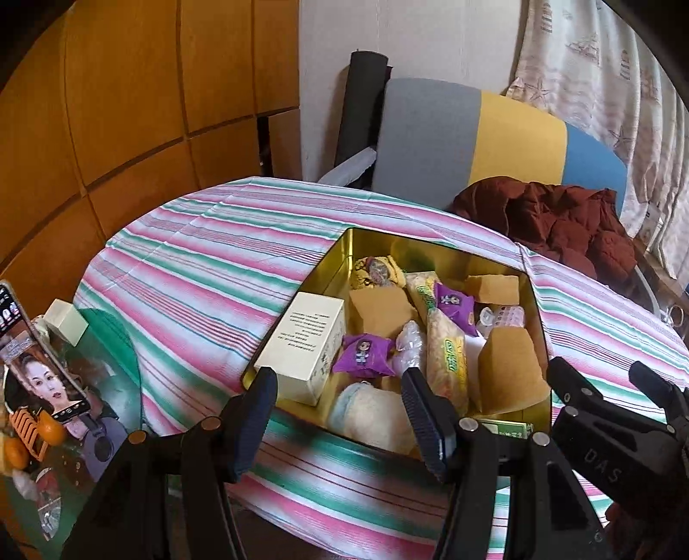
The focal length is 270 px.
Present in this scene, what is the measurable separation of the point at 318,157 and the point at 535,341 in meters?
1.45

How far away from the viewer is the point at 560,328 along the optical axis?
303 mm

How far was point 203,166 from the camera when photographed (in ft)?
2.47

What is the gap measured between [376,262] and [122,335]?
0.37m

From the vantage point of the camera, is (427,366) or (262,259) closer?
(427,366)

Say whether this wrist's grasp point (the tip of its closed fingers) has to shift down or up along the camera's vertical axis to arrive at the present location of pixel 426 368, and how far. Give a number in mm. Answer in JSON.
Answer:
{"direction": "down", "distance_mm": 26}

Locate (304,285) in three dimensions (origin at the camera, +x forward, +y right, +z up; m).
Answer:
(0.287, -0.037, 0.017)

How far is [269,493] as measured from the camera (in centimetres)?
17.9

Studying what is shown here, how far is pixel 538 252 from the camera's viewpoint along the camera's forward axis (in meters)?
0.52

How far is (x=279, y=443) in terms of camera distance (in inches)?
8.30

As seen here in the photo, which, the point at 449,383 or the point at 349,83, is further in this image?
the point at 349,83

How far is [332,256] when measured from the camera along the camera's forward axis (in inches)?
13.42

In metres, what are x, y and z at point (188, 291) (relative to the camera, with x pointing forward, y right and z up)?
(0.354, -0.226, 0.014)

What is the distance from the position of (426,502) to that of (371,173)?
1.09 meters

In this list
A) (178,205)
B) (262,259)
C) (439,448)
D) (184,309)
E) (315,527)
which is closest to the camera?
(439,448)

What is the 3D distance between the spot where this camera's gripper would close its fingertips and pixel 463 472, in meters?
0.08

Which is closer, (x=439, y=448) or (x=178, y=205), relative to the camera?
(x=439, y=448)

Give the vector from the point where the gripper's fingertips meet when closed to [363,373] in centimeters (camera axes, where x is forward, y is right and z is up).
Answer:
(10.8, 2.3, -3.3)

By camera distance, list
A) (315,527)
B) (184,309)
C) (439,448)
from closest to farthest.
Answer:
(439,448) → (315,527) → (184,309)

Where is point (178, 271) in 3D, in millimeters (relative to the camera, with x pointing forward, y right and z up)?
(388, -271, 50)

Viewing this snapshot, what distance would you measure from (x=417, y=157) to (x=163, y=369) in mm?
1036

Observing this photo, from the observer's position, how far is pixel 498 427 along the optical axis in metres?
0.18

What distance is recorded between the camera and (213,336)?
0.30m

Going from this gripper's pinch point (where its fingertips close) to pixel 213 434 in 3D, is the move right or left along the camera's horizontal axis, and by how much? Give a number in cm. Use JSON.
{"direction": "left", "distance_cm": 3.9}

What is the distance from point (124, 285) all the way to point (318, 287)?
365mm

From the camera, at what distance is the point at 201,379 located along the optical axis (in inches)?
10.03

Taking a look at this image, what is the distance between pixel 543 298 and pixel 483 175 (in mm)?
682
